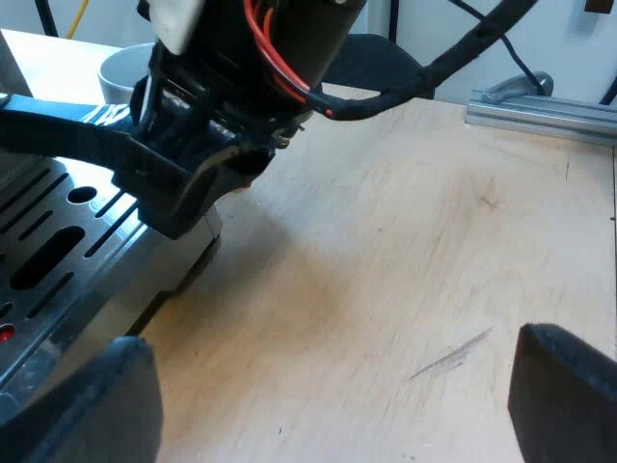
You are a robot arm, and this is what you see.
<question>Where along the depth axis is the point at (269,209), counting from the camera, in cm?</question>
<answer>Approx. 46.8 centimeters</answer>
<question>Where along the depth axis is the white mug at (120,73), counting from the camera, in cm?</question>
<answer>Approx. 46.6 centimeters</answer>
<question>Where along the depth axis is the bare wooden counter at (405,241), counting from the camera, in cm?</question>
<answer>Approx. 43.8 centimeters</answer>
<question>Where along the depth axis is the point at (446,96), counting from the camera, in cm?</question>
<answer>Approx. 144.2 centimeters</answer>
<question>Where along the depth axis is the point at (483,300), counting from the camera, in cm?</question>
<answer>Approx. 39.5 centimeters</answer>
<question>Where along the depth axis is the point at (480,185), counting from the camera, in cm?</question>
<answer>Approx. 49.0 centimeters</answer>
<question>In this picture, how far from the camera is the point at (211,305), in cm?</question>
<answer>Approx. 39.1 centimeters</answer>
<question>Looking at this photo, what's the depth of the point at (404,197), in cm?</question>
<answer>Approx. 47.9 centimeters</answer>
